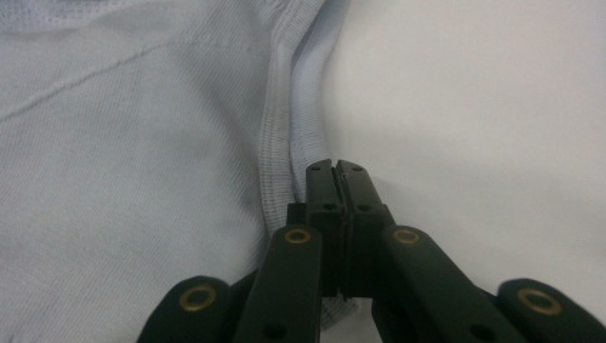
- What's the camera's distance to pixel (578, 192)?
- 13.1 centimeters
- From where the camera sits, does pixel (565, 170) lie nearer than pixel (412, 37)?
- yes
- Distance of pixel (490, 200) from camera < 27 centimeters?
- yes
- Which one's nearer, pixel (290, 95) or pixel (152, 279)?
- pixel (152, 279)
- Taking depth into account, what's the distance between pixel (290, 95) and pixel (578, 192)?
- 13.0 centimeters
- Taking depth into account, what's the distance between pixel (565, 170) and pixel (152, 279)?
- 17.1 centimeters
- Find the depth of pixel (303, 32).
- 15.0 centimeters
